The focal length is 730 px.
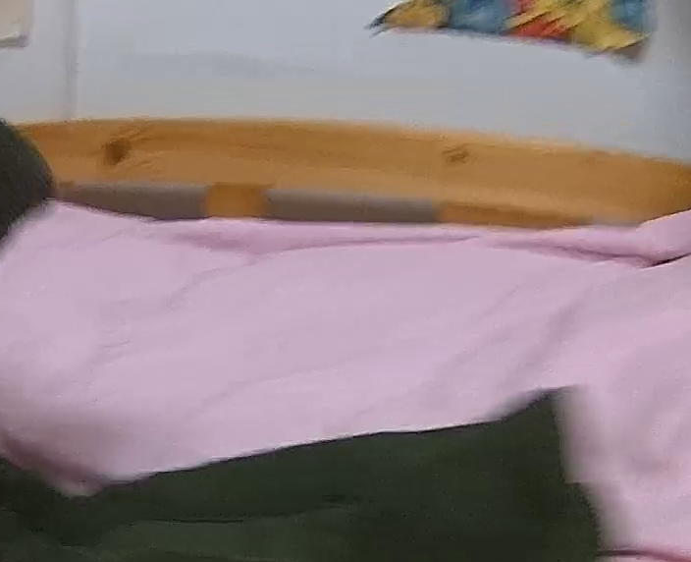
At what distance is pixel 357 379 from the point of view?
0.43 metres

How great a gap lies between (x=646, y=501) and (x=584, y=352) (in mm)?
125

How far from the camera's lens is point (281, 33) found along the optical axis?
0.65 metres

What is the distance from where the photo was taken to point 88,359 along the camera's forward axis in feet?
1.50

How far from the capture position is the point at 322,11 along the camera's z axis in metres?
0.64

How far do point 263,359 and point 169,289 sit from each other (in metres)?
0.13

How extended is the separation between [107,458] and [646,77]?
0.54m

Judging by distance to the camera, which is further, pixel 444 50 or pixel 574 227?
pixel 444 50

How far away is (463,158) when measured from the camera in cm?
57.3

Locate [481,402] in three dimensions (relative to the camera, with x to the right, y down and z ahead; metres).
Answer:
(0.074, 0.064, 0.385)

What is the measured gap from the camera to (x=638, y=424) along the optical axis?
336 mm

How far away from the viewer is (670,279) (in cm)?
45.8

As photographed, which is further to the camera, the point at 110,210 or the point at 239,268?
the point at 110,210

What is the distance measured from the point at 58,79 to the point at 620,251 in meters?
0.56

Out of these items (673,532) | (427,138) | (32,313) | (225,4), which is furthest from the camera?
(225,4)

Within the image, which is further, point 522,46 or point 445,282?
point 522,46

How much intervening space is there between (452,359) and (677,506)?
18.5 centimetres

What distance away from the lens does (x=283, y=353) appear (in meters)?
0.46

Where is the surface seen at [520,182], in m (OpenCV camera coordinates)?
(0.139, -0.081, 0.568)

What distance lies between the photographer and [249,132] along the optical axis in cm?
59.8

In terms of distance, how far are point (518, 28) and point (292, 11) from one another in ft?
0.67

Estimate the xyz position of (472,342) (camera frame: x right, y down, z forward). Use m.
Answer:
(0.079, 0.037, 0.449)

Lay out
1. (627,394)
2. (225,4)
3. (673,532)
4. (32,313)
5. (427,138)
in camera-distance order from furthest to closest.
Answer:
1. (225,4)
2. (427,138)
3. (32,313)
4. (627,394)
5. (673,532)
